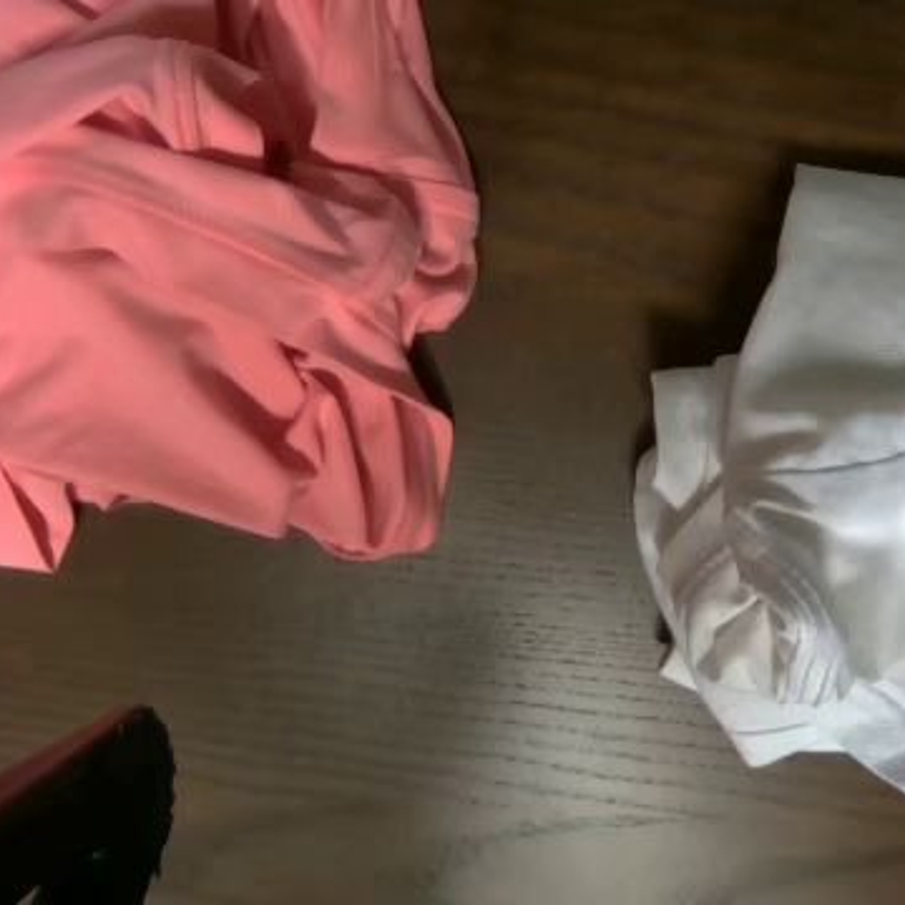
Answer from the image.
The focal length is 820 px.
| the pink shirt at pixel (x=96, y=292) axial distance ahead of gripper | 0.132 m |
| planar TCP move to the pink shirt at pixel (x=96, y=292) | left 0.112 m, then up 0.018 m |
